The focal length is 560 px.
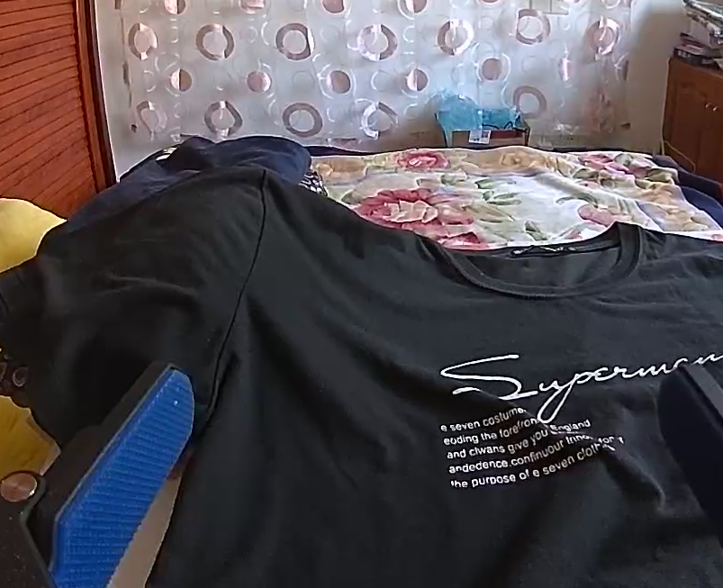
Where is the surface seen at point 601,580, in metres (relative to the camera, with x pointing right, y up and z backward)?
(0.098, -0.128, -0.202)

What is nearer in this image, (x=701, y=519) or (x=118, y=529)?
(x=118, y=529)

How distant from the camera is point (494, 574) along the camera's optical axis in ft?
0.706

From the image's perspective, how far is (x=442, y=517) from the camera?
0.809ft

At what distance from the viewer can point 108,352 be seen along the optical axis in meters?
0.273

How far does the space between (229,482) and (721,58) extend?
2093 millimetres

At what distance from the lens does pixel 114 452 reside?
87mm

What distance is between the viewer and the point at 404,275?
419mm

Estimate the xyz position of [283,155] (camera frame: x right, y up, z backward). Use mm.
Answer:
(-65, 112, -443)

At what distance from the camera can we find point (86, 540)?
0.074 m

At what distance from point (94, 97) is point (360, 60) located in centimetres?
108.5

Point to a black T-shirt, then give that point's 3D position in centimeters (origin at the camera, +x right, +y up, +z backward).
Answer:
(438, 421), at (4.1, -7.2, -30.3)

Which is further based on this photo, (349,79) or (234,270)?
(349,79)

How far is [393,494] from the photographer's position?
0.260 m

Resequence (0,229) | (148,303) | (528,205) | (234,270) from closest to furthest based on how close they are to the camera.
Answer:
(148,303) → (234,270) → (0,229) → (528,205)

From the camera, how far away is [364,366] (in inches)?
13.08

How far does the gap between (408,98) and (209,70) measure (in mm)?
778

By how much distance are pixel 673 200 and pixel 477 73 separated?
3.435 feet
